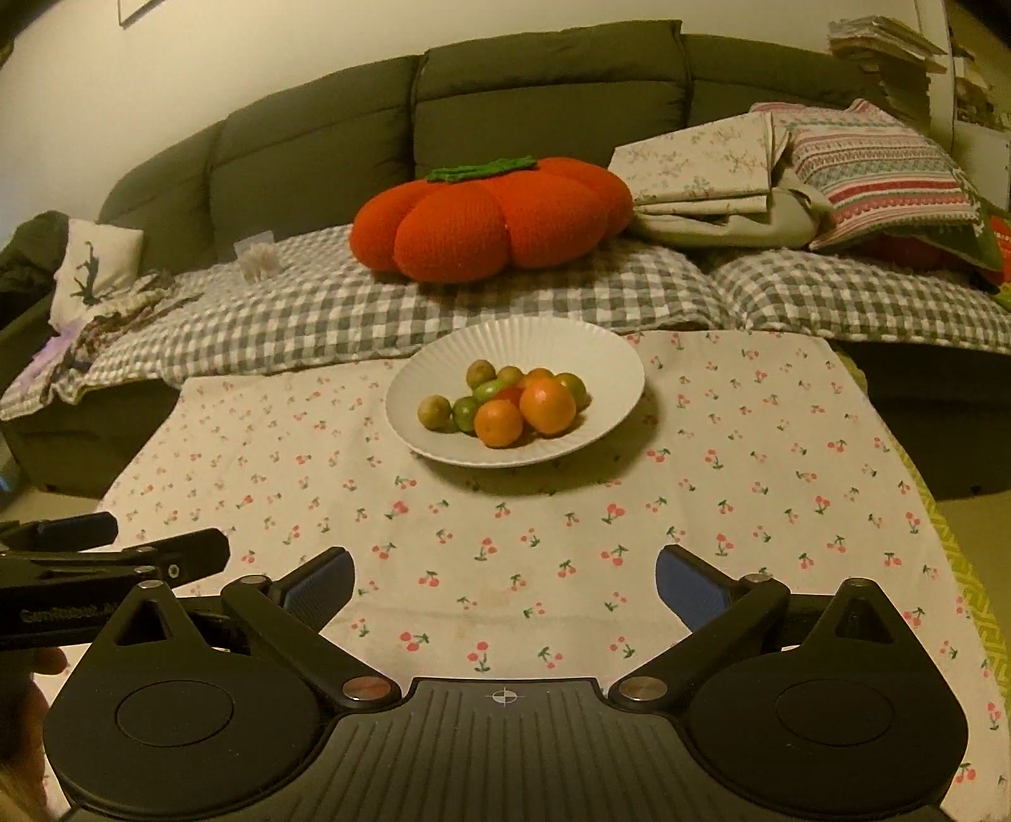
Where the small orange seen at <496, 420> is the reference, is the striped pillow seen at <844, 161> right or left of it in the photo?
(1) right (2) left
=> 1
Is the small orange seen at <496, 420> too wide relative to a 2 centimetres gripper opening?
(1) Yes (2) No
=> 1
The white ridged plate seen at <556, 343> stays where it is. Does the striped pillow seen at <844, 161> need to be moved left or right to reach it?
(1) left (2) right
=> 1
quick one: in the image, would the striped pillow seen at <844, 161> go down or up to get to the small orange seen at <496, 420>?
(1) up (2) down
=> 2
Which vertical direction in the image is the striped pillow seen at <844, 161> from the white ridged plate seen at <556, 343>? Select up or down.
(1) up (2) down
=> 1
